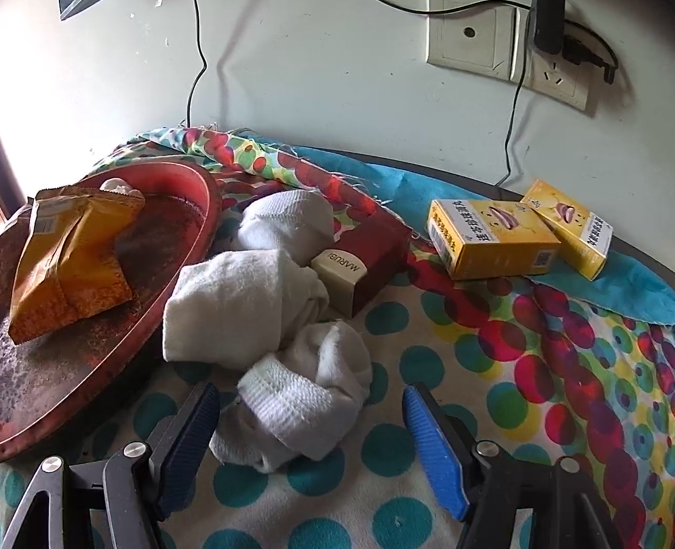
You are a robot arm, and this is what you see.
Operator: Point 521,124 — depth? Answer in a sentence.
Robot: The depth is 254 millimeters.
Operator: How much distance separates the camera from point 491,408? Tell me briefly.
Robot: Looks like 129 millimeters.
Operator: Tell me the distance from the viewpoint to point 562,391. Tell me briefly.
Robot: Maybe 131 millimeters.
Operator: Please identify which of point 199,408 and point 103,307 is nearest the camera. Answer in a sentence.
Robot: Point 199,408 is closer.
Operator: Along the viewing direction, how far away is point 433,49? Tell me briefly.
Robot: Somewhere near 238 millimeters.
Operator: What is the distance between the camera and point 182,334? Tell me briefly.
Robot: About 107 millimeters from the camera.
